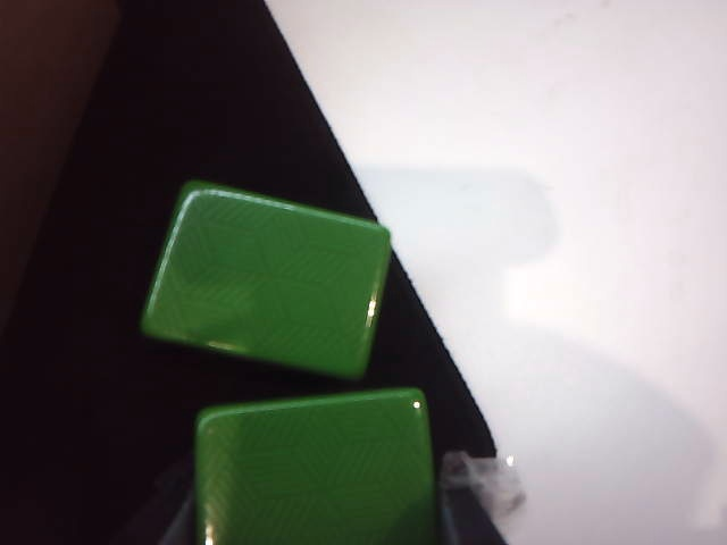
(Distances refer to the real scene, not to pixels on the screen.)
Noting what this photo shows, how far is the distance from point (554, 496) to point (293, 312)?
0.080m

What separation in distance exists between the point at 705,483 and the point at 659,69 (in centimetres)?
11.9

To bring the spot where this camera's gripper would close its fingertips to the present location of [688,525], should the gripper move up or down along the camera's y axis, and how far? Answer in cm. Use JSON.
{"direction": "down", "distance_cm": 2.6}

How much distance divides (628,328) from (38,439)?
144 mm

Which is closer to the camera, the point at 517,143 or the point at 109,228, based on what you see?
the point at 109,228

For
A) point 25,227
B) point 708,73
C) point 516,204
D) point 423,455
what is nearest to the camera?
point 423,455

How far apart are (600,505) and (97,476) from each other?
4.59 inches

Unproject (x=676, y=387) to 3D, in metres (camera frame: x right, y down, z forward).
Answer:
(0.080, 0.030, 0.137)

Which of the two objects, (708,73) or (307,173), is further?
(708,73)

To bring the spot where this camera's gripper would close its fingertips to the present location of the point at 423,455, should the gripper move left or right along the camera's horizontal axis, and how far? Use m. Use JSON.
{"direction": "right", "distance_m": 0.018}

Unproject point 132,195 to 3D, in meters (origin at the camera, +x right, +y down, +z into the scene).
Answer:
(-0.057, -0.019, 0.124)

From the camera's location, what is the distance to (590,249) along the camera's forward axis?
14.2cm

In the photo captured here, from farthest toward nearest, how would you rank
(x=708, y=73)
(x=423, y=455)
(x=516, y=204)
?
(x=708, y=73) > (x=516, y=204) > (x=423, y=455)

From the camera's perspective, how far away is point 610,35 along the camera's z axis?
0.519 ft

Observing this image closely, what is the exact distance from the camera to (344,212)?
0.432 ft

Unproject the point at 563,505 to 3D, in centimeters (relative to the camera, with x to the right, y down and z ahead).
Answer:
(4.6, 5.6, 12.6)

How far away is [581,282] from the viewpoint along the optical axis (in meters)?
0.139

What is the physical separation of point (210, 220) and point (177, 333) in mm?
22

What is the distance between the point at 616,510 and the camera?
128mm

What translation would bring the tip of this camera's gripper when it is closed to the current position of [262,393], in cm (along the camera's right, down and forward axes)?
(-1.6, -1.0, 2.4)

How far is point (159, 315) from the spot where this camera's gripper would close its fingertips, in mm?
43

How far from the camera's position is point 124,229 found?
0.122 meters

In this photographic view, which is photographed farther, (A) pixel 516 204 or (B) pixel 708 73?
(B) pixel 708 73

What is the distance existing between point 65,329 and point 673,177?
165mm

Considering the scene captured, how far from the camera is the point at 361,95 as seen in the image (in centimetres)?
14.1

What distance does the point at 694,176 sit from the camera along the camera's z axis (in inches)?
6.00

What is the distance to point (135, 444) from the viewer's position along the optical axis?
4.43 inches
